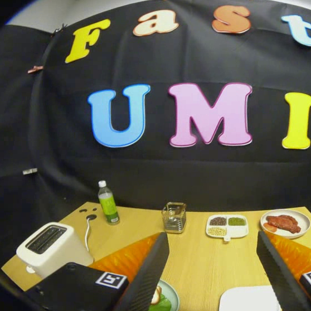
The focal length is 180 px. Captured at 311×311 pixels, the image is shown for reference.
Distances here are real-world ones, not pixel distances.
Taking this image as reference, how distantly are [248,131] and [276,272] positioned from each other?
733 millimetres

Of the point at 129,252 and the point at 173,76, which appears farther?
the point at 173,76

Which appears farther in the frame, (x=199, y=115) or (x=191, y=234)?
(x=199, y=115)

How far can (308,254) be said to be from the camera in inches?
2.62

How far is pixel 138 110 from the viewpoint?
2.729 feet

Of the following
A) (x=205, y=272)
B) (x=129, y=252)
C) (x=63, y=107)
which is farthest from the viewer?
(x=63, y=107)

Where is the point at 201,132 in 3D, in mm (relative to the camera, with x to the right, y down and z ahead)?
(193, -112, 757)

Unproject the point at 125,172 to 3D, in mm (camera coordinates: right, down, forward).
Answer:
(-153, 95, 914)

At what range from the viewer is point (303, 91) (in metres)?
0.572

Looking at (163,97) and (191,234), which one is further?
(163,97)

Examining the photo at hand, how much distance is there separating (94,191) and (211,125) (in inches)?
29.68

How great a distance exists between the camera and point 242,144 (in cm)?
71.1

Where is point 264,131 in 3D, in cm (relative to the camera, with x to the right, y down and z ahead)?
(45.5, -12.6, 67.1)

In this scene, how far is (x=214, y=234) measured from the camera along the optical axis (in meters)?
0.567

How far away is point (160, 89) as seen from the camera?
0.782 metres

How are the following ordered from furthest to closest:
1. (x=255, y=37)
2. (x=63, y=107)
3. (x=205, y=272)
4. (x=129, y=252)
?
(x=63, y=107)
(x=255, y=37)
(x=205, y=272)
(x=129, y=252)

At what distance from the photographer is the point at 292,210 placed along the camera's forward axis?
0.561 meters

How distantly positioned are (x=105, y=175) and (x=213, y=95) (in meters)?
0.699

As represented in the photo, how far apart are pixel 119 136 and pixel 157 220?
479 mm

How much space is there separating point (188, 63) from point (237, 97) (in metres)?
0.287

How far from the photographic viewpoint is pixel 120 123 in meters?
0.874

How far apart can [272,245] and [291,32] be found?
104.2 cm

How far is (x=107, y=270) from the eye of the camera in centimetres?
8.8
